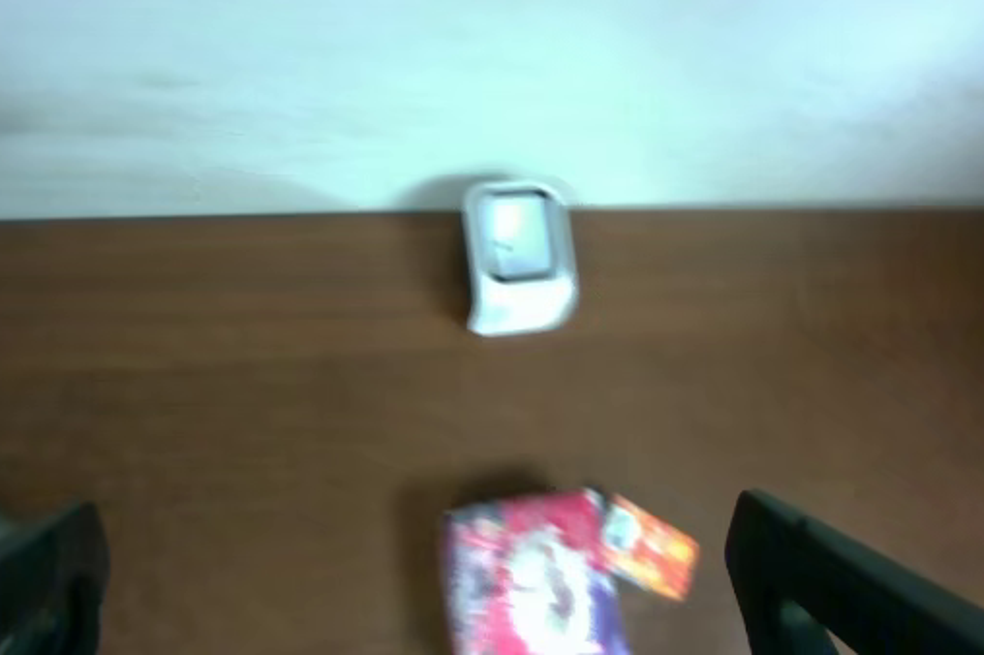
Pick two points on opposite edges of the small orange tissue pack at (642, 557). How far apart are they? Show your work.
Real size ≈ 5.4 cm
Endpoints: (632, 580), (660, 521)
Apparent size = sqrt((660 - 632)^2 + (580 - 521)^2) = 65 px
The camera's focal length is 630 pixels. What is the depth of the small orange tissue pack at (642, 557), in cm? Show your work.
Distance from the camera = focal length * real size / apparent size = 630 * 5.4 / 65 = 52.3 cm
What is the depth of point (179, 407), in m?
0.52
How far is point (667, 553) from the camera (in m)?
0.51
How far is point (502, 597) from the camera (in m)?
0.45
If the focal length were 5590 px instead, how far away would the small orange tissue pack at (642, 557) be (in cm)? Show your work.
Distance from the camera = focal length * real size / apparent size = 5590 * 5.4 / 65 = 464.4 cm
